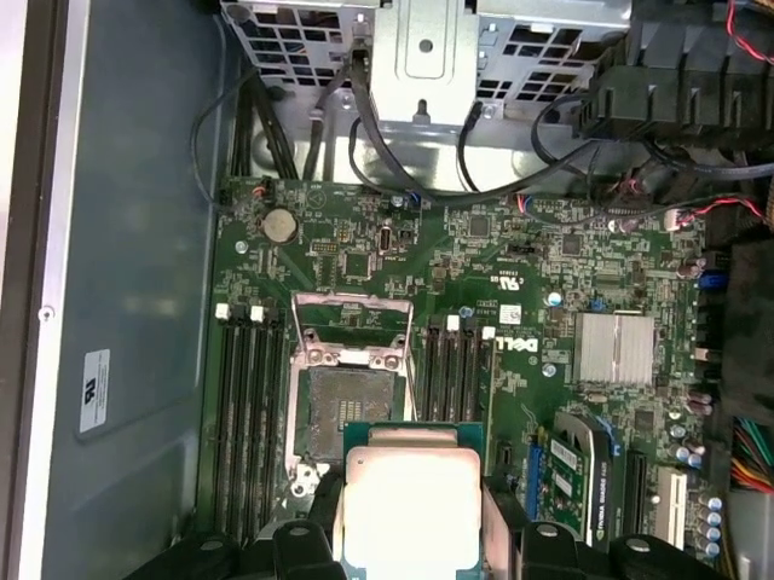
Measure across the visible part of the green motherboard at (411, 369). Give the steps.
Physical span ≈ 30.0 cm
Edges: (207, 356), (689, 387)
Apparent span = √((689 − 207)² + (387 − 356)²) = 483 px
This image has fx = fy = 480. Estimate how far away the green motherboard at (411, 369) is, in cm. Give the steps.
Distance from the camera = focal length × physical span / apparent span = 480 × 30.0 / 483 = 29.8 cm
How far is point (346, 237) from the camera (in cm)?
29.8
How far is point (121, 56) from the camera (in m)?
0.17
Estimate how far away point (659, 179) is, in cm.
29.5
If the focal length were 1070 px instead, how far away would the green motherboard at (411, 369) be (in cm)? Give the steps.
Distance from the camera = focal length × physical span / apparent span = 1070 × 30.0 / 483 = 66.5 cm
